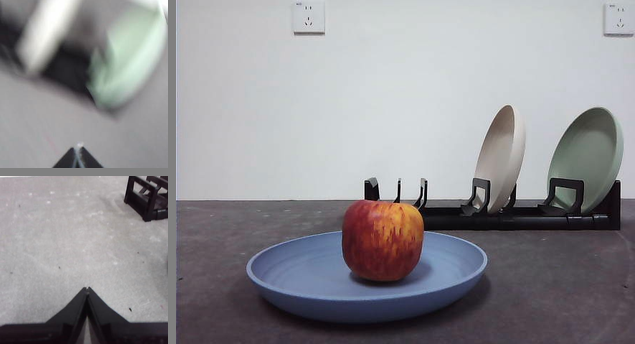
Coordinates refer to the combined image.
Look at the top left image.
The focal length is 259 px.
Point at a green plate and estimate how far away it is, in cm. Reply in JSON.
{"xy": [126, 59], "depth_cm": 49.2}
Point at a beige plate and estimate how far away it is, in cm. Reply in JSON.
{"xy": [48, 18], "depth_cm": 38.6}
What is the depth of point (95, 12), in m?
0.702
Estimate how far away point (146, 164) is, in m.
0.512
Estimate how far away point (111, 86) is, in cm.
46.2
